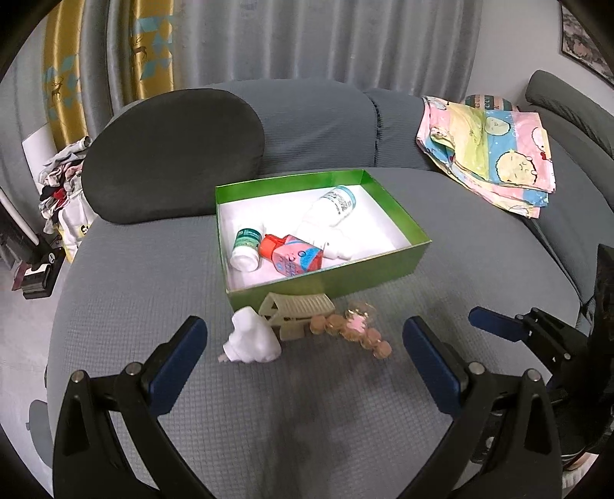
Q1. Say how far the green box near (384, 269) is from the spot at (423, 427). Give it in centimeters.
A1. My estimate is 20 cm.

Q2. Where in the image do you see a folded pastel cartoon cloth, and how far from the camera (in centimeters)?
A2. (495, 154), 57 cm

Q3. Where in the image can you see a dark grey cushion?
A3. (173, 154)

